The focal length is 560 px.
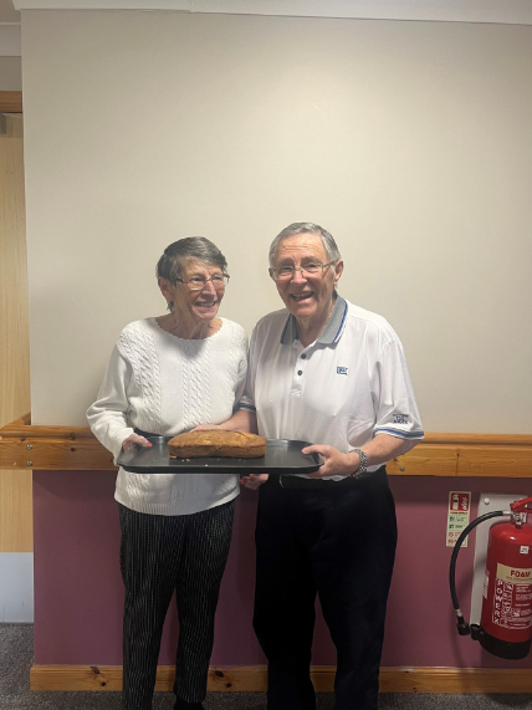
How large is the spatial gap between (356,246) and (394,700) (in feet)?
5.63

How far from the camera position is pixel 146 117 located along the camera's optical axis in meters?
1.99

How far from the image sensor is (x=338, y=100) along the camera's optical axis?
2.00 m

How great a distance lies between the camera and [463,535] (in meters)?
2.05

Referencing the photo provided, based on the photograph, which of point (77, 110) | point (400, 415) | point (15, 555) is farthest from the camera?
point (15, 555)

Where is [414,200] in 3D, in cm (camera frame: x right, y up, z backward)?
(54, 56, -203)

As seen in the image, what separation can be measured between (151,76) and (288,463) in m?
1.44

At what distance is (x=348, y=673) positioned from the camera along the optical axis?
1637mm

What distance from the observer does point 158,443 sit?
5.50ft

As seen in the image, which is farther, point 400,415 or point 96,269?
point 96,269

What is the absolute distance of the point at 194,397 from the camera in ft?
5.58

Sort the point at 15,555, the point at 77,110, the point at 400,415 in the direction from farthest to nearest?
1. the point at 15,555
2. the point at 77,110
3. the point at 400,415

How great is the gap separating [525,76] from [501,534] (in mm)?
1669

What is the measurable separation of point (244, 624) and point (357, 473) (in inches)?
39.1

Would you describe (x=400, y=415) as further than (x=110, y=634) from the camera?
No

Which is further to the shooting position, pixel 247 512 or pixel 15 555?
pixel 15 555

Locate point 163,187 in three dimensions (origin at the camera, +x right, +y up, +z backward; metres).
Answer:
(-0.37, 0.60, -2.00)

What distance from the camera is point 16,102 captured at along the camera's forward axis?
94.8 inches

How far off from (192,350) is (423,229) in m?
0.98

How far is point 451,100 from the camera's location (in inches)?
79.2

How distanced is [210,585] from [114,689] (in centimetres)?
77

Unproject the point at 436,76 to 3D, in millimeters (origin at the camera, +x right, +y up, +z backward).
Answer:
(618, 1006, -2003)

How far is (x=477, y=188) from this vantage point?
204 cm
